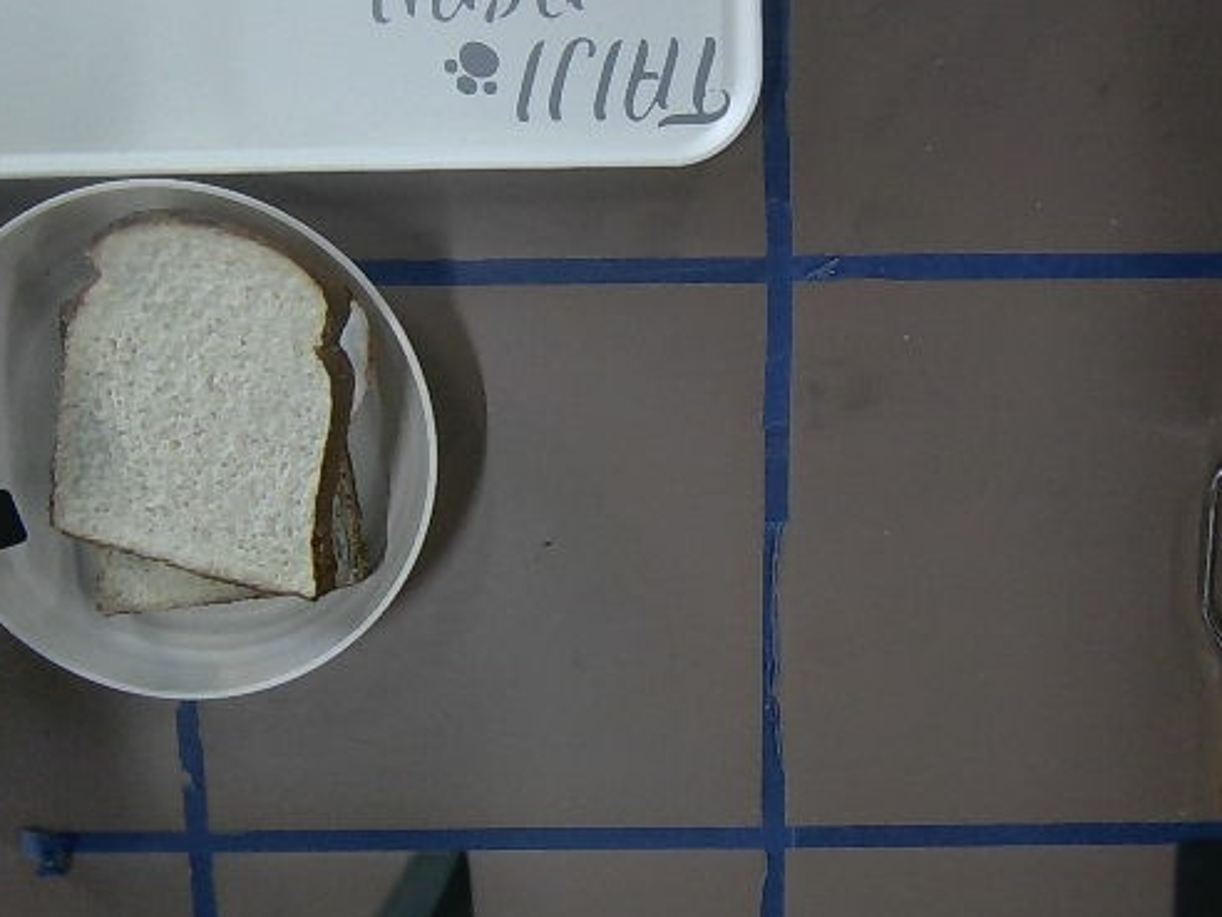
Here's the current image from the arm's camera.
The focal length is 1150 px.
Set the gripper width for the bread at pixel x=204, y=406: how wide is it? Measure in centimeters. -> 10.8 centimeters
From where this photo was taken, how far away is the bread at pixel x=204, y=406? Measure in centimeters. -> 41.6 centimeters
